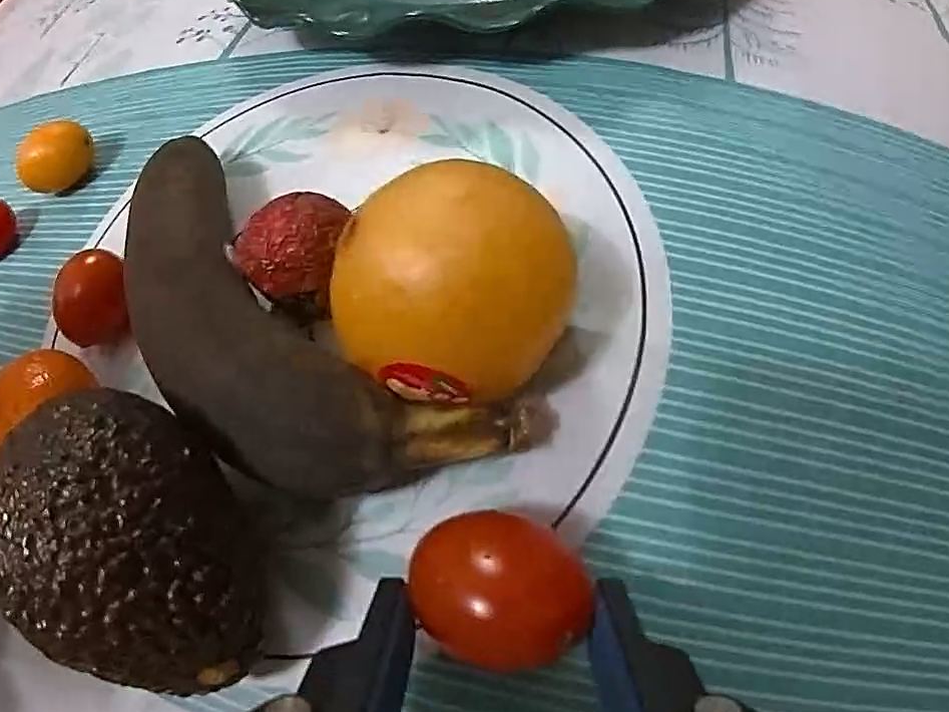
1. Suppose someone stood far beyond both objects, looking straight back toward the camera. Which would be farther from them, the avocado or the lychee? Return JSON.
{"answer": "the avocado"}
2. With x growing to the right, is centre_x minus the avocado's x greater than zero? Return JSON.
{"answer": "yes"}
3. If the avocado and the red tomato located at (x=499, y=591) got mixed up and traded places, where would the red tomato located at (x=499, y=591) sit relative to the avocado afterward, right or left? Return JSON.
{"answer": "left"}
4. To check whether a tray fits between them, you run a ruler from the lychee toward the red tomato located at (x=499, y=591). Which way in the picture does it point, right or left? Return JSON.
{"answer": "right"}
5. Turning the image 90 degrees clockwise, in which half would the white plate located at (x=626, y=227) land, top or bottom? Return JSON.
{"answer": "bottom"}
